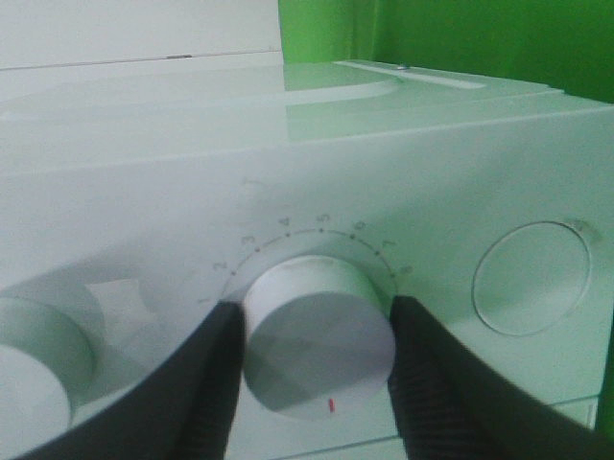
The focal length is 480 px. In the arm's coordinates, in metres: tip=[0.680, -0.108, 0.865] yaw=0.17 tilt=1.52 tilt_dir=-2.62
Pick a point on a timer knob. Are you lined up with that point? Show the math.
Timer knob: pixel (312, 356)
Where the gripper would land, going straight down: (307, 337)
Offset right in the picture ≈ 0.010 m
Offset up in the picture ≈ 0.007 m (measured in the arm's xy plane; from this camera angle, the point appears below the landing spot)
Picture right, in the arm's axes = (cos(yaw), sin(yaw)) = (cos(0.17), sin(0.17)) = (0.986, 0.169)
Picture up, in the arm's axes = (-sin(yaw), cos(yaw)) = (-0.169, 0.986)
Move = offset right × picture right + offset up × picture up = 0.010 × (0.986, 0.169) + 0.007 × (-0.169, 0.986) = (0.009, 0.009) m
New position = tip + move = (0.680, -0.108) + (0.009, 0.009) = (0.689, -0.099) m
Distance to move = √(0.009² + 0.009²) = 0.013 m
Lined up (within 0.02 m)? 0.013 < 0.02, so yes
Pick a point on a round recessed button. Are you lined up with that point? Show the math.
Round recessed button: pixel (531, 279)
Where the gripper would land, going straight down: (307, 337)
Offset right in the picture ≈ -0.013 m (measured in the arm's xy plane; from this camera angle, the point appears right of the landing spot)
Offset up in the picture ≈ 0.003 m
Picture right, in the arm's axes = (cos(yaw), sin(yaw)) = (cos(0.17), sin(0.17)) = (0.986, 0.169)
Picture up, in the arm's axes = (-sin(yaw), cos(yaw)) = (-0.169, 0.986)
Move = offset right × picture right + offset up × picture up = -0.013 × (0.986, 0.169) + 0.003 × (-0.169, 0.986) = (-0.013, 0.001) m
New position = tip + move = (0.680, -0.108) + (-0.013, 0.001) = (0.667, -0.107) m
Distance to move = √((-0.013)² + 0.001²) = 0.013 m
Lined up (within 0.02 m)? 0.013 < 0.02, so yes
